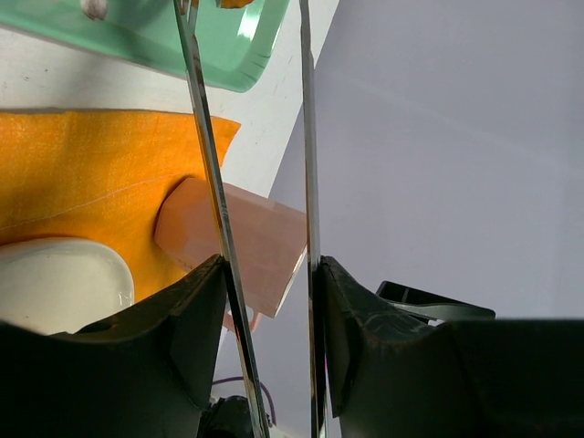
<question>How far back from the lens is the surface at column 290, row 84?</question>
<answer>48.7 centimetres</answer>
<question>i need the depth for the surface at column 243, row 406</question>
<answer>53.9 centimetres</answer>
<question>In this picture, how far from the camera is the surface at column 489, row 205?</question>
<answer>64.8 centimetres</answer>
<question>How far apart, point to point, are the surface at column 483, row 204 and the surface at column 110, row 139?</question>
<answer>65.3 centimetres</answer>
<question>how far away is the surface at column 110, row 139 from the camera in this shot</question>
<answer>17.3 centimetres</answer>
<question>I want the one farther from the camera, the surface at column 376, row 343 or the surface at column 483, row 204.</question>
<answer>the surface at column 483, row 204</answer>
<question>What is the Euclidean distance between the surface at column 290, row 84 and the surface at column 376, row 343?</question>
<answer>47.5 centimetres</answer>
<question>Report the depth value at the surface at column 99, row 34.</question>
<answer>14.2 centimetres</answer>
